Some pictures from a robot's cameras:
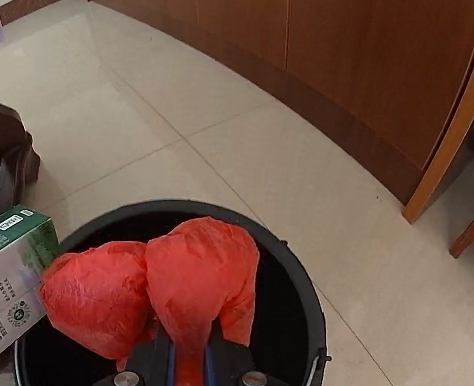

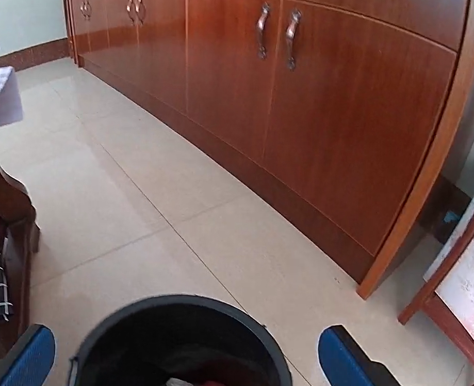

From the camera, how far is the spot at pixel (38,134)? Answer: 118cm
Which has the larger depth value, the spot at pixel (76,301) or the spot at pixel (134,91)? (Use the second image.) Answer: the spot at pixel (134,91)
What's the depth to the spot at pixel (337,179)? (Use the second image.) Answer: 68cm
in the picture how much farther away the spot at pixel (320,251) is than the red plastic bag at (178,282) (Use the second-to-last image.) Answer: 43cm
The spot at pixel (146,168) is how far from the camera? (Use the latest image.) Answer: 101cm
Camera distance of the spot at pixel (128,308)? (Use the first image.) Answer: 11cm
